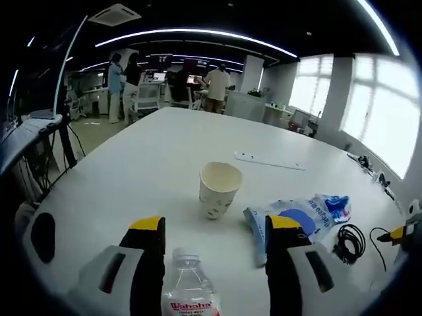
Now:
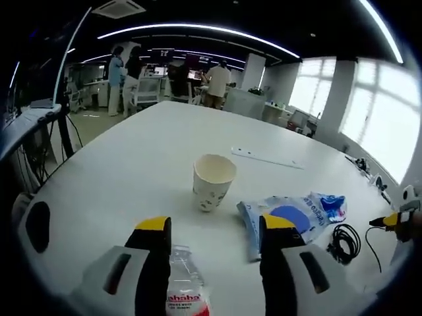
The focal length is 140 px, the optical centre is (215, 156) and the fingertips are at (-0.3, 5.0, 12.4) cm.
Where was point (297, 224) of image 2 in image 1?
[302, 224]
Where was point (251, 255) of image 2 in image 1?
[259, 260]
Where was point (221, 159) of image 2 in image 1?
[227, 167]
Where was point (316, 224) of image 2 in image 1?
[322, 226]
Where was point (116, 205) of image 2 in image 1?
[121, 215]
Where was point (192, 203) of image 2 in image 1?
[199, 211]
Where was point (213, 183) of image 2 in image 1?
[220, 192]
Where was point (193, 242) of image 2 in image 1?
[201, 250]
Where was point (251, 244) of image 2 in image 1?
[259, 250]
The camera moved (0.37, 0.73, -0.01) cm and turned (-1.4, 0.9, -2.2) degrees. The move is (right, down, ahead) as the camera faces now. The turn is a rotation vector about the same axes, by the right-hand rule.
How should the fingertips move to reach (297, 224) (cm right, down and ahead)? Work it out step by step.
Same point in image 1: (302, 224)
Lens distortion: too large to triangulate
Depth by eye ~ 21.5 cm
Right of the camera ~ 15.9 cm
Down from the camera ~ 13.3 cm
Offset = (right, down, depth) - fingertips = (15.9, 13.3, 21.5) - (-0.3, 5.0, 12.4) = (16.2, 8.3, 9.1) cm
If I closed now, would that point be between the fingertips? no
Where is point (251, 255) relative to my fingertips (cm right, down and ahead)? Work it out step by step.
Same point in image 1: (259, 260)
Lens distortion: too large to triangulate
Depth by eye ~ 15.6 cm
Right of the camera ~ 5.1 cm
Down from the camera ~ 14.0 cm
Offset = (right, down, depth) - fingertips = (5.1, 14.0, 15.6) - (-0.3, 5.0, 12.4) = (5.4, 9.0, 3.2) cm
If I closed now, would that point be between the fingertips? no
